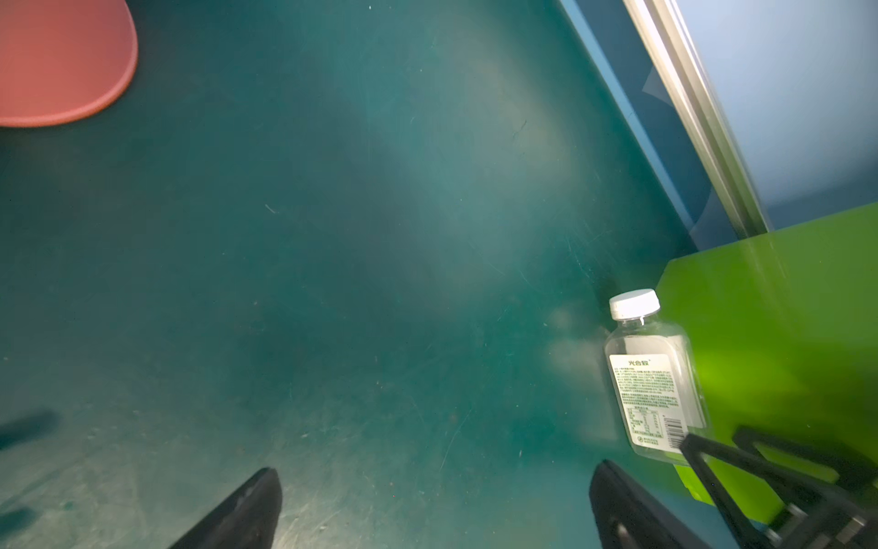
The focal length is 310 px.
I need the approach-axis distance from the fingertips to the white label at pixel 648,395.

0.154 m

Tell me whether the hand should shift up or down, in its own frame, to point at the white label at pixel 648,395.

down

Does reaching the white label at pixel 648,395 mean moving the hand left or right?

right

